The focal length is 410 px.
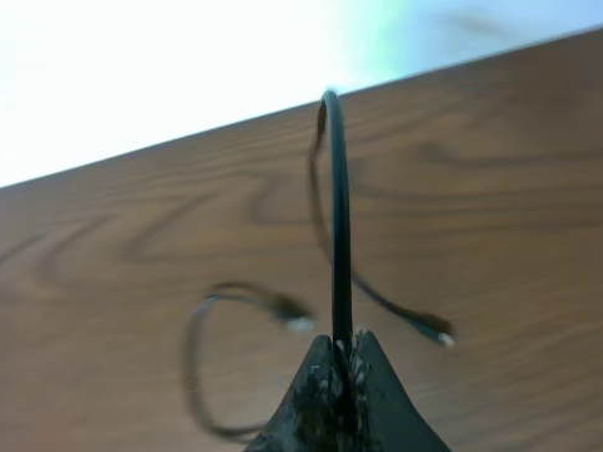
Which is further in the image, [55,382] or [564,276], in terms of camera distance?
[55,382]

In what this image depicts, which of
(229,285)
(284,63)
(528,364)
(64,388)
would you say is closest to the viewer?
(528,364)

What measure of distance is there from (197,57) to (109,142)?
15.6 cm

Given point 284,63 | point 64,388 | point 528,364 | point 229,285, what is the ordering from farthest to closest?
point 64,388
point 229,285
point 284,63
point 528,364

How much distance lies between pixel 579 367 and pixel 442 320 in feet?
0.329

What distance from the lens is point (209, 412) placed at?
36.3cm

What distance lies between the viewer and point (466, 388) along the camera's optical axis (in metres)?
0.300

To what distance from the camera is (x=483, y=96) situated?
33.4cm

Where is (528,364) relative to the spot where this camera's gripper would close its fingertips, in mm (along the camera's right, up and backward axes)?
(161, -69, -194)

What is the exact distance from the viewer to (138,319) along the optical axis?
1.320 feet

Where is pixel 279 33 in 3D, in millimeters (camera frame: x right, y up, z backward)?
(-16, 143, -302)

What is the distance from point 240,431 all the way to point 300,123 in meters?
0.277

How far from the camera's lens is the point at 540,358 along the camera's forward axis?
28.7cm

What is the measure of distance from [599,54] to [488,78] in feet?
0.287

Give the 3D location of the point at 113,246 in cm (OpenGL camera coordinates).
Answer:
(-18.8, -2.1, -42.7)

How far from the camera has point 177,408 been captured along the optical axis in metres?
0.373

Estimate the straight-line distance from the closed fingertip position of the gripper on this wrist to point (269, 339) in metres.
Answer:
0.272

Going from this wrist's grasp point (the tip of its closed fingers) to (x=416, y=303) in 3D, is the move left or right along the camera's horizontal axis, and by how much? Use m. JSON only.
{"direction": "right", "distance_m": 0.085}

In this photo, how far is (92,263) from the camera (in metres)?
0.432

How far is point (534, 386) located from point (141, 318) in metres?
0.345

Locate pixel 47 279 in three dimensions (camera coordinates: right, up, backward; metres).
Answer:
(-0.265, -0.056, -0.446)

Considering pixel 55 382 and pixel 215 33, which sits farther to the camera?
pixel 55 382

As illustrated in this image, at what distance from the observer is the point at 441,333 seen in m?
0.312

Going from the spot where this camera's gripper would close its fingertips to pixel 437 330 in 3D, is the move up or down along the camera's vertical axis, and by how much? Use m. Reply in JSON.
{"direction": "down", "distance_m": 0.048}

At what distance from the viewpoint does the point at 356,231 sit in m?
0.349

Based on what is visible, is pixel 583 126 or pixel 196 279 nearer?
pixel 583 126

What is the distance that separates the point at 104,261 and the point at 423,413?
0.334 metres
